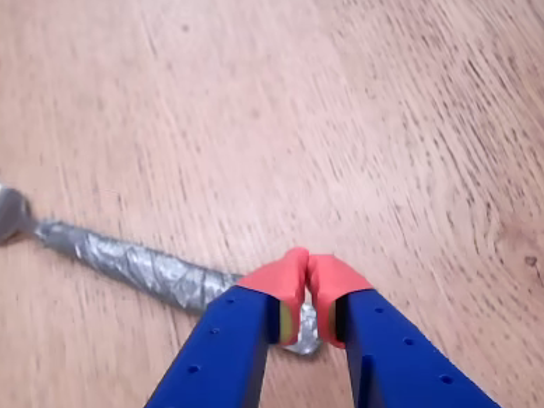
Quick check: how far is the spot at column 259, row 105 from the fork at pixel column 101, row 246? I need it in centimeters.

6.8 cm.

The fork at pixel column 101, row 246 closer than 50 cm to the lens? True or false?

True.

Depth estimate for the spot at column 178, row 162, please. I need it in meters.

0.279 m.

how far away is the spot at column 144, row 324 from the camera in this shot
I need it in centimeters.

24.8 cm.

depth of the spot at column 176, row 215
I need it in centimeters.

26.7 cm.

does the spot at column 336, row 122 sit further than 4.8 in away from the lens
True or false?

True.

